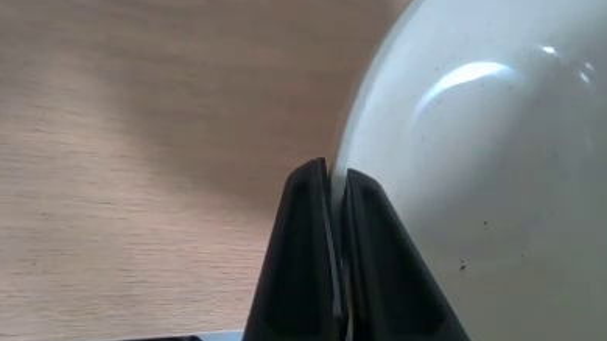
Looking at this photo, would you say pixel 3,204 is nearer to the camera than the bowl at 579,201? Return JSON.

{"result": true}

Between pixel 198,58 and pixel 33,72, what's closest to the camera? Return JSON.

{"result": "pixel 33,72"}

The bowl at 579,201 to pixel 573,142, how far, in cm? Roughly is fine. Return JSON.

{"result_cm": 2}

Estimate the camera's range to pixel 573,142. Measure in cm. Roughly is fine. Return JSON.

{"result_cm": 16}

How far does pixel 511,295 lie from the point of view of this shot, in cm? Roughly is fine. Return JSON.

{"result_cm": 16}

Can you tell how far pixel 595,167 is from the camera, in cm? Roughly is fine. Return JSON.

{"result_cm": 16}

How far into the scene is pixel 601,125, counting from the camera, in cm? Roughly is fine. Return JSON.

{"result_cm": 16}

